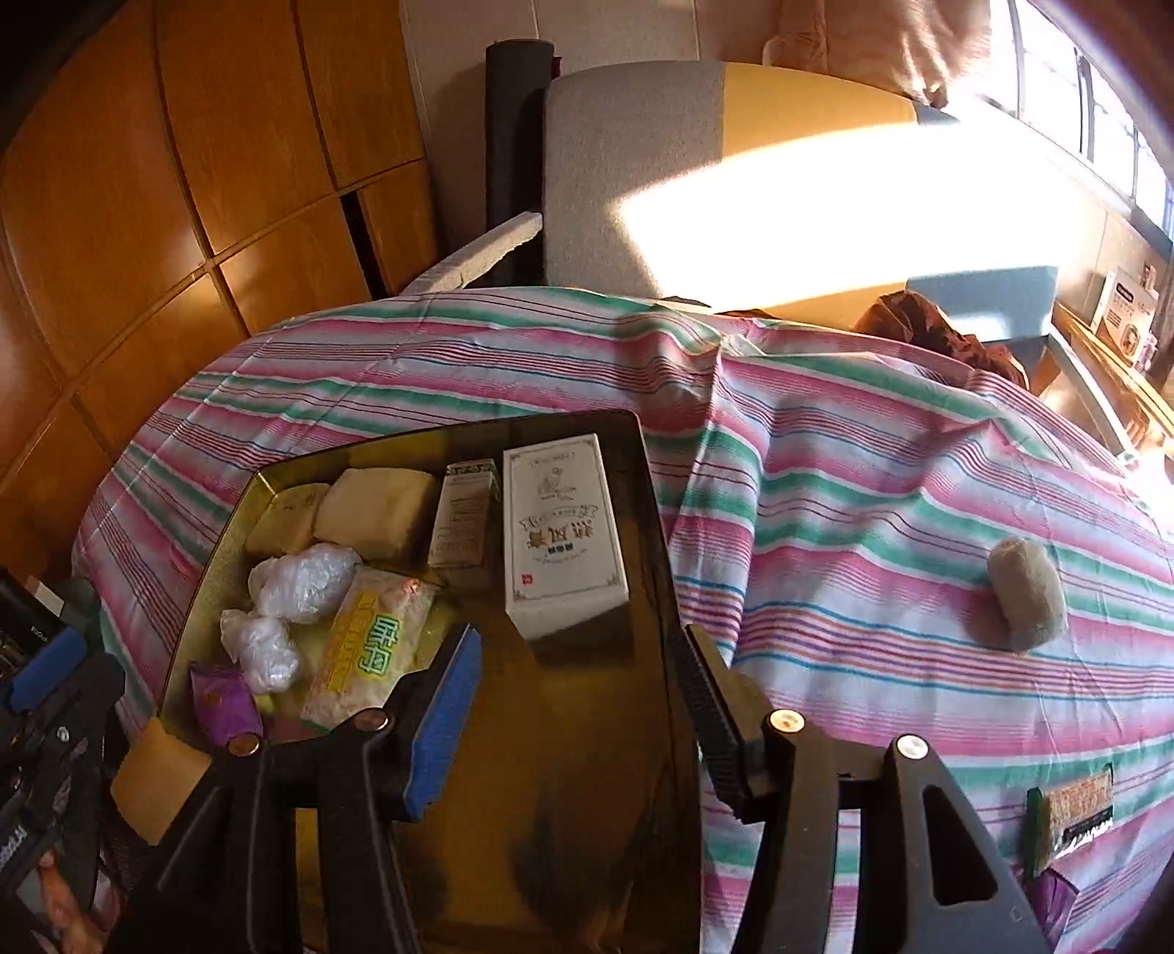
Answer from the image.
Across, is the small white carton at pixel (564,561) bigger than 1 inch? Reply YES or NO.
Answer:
YES
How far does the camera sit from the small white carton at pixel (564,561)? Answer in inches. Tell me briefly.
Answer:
7.6 inches, roughly.
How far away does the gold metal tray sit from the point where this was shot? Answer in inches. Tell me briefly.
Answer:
Somewhere near 6.5 inches.
